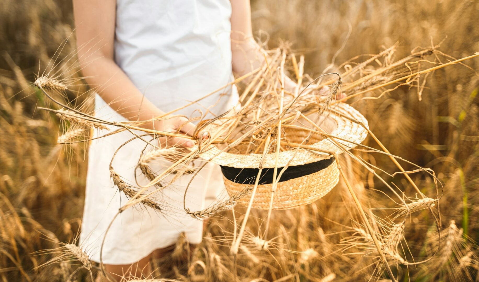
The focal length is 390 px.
the woven straw brim at x=301, y=156 longest dimension	29.4 centimetres
lens-to-woven straw brim at x=301, y=156 distance	66.0 centimetres
